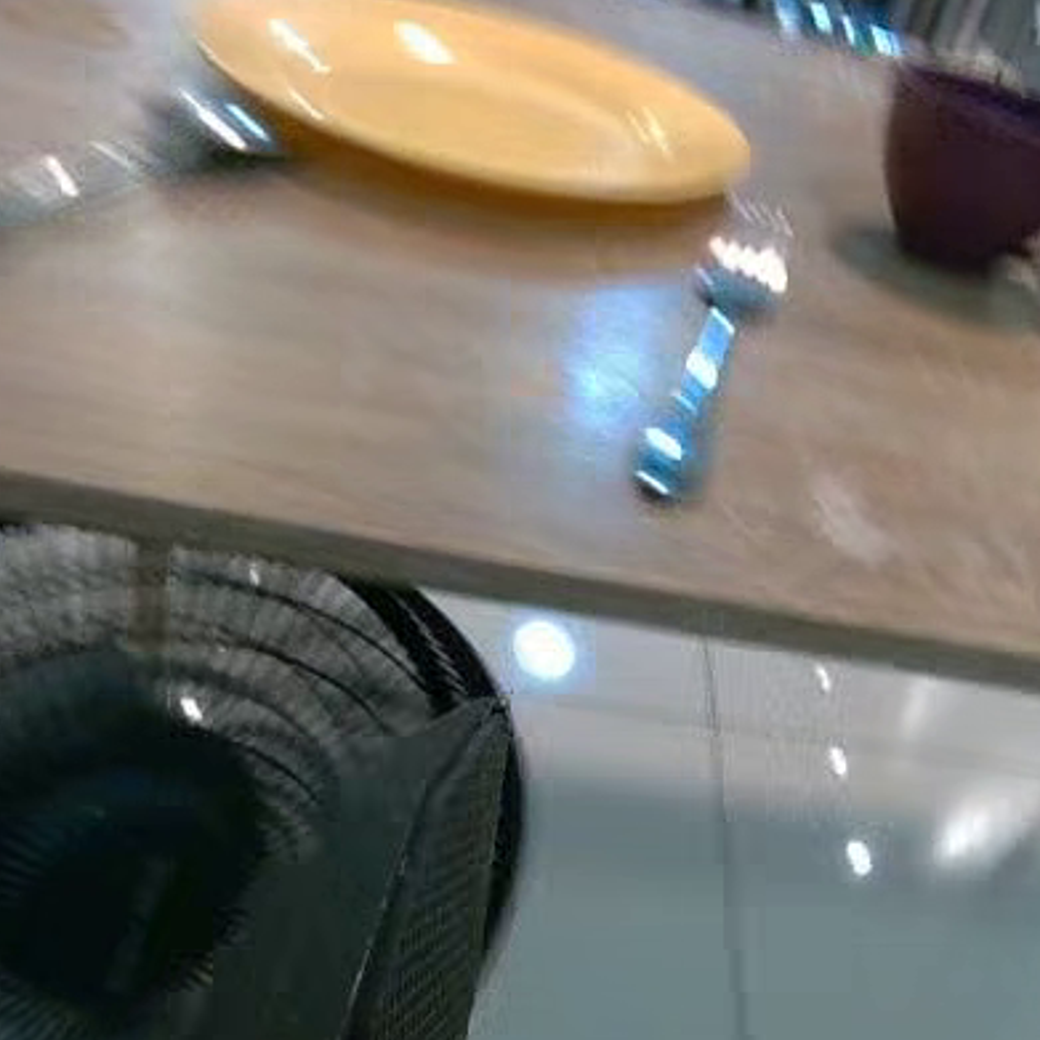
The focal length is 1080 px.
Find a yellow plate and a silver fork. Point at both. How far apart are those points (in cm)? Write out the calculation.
Yellow plate: pixel (429, 78), depth ≈ 43.1 cm
Silver fork: pixel (743, 275), depth ≈ 37.3 cm
Gap in the image plane ≈ 15.6 cm
Depth gap = 43.1 − 37.3 = 5.8 cm
Straight-line distance = √(gap in the image plane² + depth gap²) = √(15.6² + 5.8²) = 16.6 cm
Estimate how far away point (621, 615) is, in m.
0.243
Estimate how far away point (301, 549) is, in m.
0.223
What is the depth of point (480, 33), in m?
0.470
